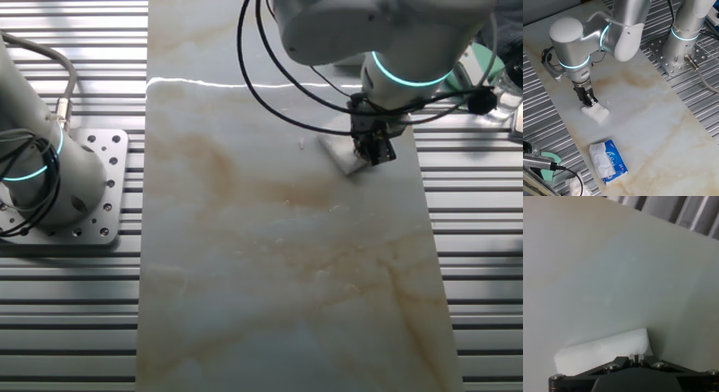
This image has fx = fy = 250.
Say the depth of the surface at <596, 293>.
271mm
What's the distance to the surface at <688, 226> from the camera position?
273mm
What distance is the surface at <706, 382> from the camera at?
114mm
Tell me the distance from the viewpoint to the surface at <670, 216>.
272mm
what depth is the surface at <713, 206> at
268mm
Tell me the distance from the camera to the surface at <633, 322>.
266mm
